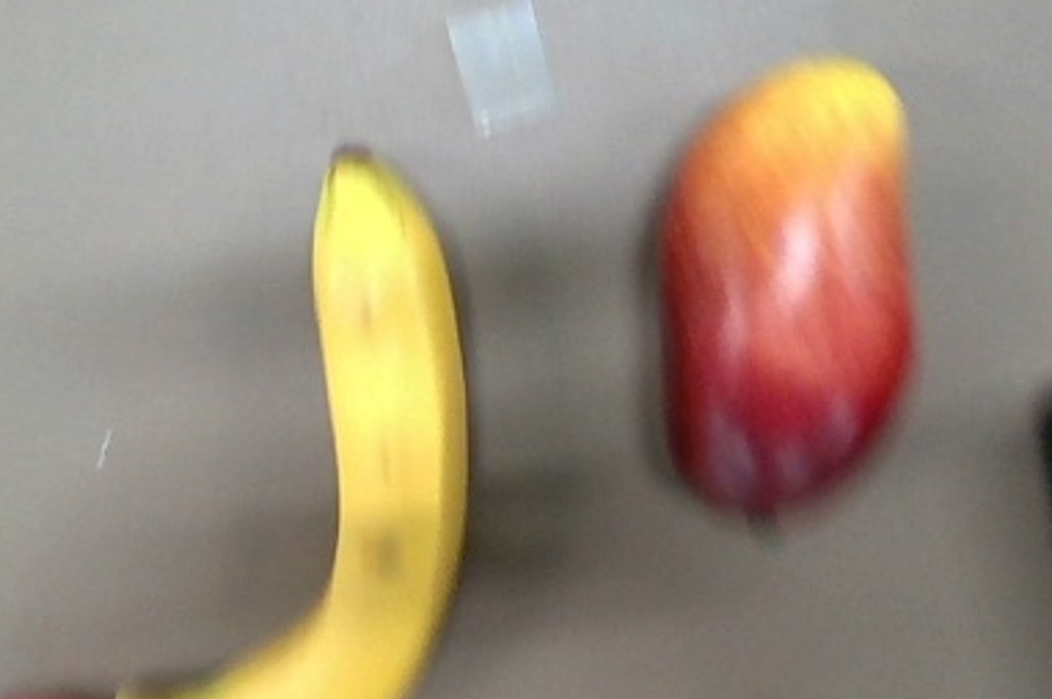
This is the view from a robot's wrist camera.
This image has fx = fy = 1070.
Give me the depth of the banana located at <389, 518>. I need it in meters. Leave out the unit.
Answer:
0.282
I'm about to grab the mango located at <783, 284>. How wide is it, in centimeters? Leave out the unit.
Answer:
6.2
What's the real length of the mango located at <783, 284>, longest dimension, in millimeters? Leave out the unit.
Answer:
112
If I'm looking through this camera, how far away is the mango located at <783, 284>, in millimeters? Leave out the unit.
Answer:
256
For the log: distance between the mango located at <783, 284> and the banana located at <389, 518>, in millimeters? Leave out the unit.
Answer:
117
